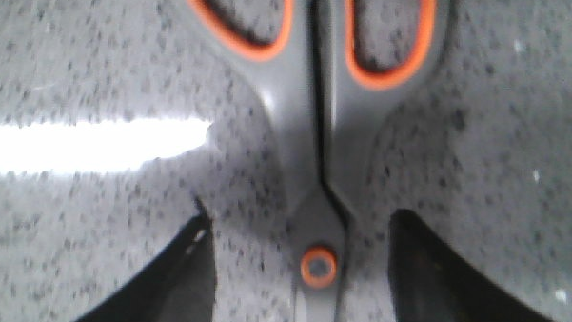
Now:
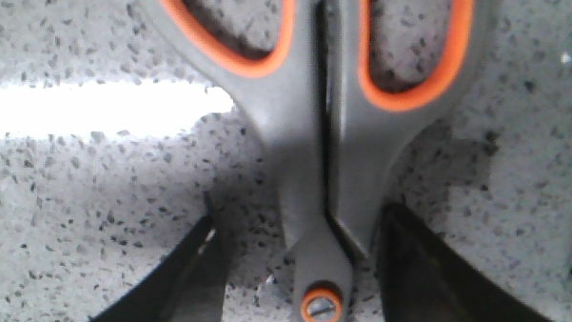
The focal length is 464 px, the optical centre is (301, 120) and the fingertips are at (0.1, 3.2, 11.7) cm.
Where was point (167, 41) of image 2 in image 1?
[189, 32]
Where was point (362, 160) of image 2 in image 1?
[350, 133]
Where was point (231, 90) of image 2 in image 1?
[241, 71]
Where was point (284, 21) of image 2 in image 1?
[284, 14]
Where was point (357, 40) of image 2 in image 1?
[344, 27]
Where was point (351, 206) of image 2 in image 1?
[342, 174]
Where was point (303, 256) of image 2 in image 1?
[302, 220]
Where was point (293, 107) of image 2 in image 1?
[292, 87]
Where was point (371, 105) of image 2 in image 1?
[357, 84]
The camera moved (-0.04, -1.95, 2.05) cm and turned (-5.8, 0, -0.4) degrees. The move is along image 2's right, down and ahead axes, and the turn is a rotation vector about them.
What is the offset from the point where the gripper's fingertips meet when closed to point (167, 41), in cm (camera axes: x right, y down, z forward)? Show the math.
Match in image 1: (189, 32)
Lens distortion: small
Without the rotation = (189, 32) rotated by (5.8, 0, 0.4) degrees = (187, -19)
Parallax in y = -19 − 41 = -60 px
Pixels from centre = -19 − 120 = -139 px
Depth = (focal length × move down − pixels from centre × move ahead) ÷ parallax = (464 × (-1.95) − (-139) × 2.05) ÷ (-60) = (-904.8 − (-284.95)) ÷ (-60) = -619.85 ÷ (-60) = 10.3 cm
Right of the camera = (x − centre x) × depth ÷ focal length = (167 − 301) × 10.3 ÷ 464 = -3.0 cm
Down from the camera = (y − centre y) × depth ÷ focal length = (41 − 120) × 10.3 ÷ 464 = -1.8 cm
From the fingertips = (right, down, depth) − fingertips = (-3.0, -1.8, 10.3) − (0.1, 3.2, 11.7) = (-3.1, -5.0, -1.4) cm
Between the fingers? no
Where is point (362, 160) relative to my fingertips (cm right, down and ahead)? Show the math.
Match in image 1: (350, 133)
Lens distortion: small
Without the rotation = (350, 133) rotated by (5.8, 0, 0.4) degrees = (350, 86)
Parallax in y = 86 − 160 = -74 px
Pixels from centre = 86 − 120 = -34 px
Depth = (focal length × move down − pixels from centre × move ahead) ÷ parallax = (464 × (-1.95) − (-34) × 2.05) ÷ (-74) = (-904.8 − (-69.7)) ÷ (-74) = -835.1 ÷ (-74) = 11.3 cm
Right of the camera = (x − centre x) × depth ÷ focal length = (362 − 301) × 11.3 ÷ 464 = 1.5 cm
Down from the camera = (y − centre y) × depth ÷ focal length = (160 − 120) × 11.3 ÷ 464 = 1.0 cm
From the fingertips = (right, down, depth) − fingertips = (1.5, 1.0, 11.3) − (0.1, 3.2, 11.7) = (1.4, -2.2, -0.4) cm
Between the fingers? no
